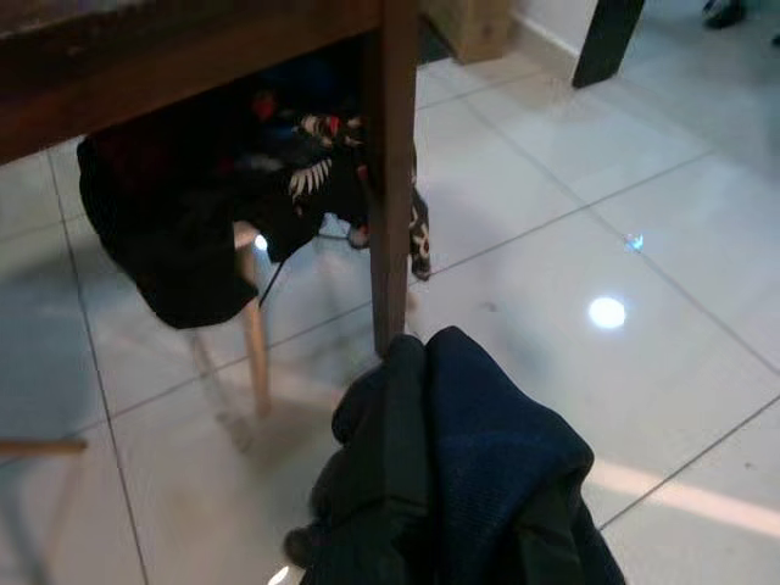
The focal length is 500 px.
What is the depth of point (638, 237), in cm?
111.4
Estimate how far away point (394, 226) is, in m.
0.608
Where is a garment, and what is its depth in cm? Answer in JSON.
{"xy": [239, 152], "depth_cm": 54.2}
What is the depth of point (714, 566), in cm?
73.5
